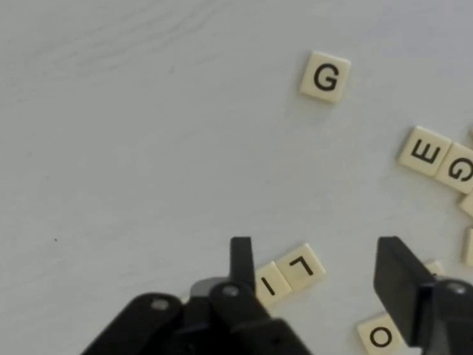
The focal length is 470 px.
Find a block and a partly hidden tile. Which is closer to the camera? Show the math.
Block: pixel (324, 81), depth ≈ 20.7 cm
Partly hidden tile: pixel (301, 269), depth ≈ 23.1 cm
Depths: 20.7 < 23.1
Closer: block
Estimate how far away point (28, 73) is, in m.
0.21
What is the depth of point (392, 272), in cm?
15.2
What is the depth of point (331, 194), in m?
0.22
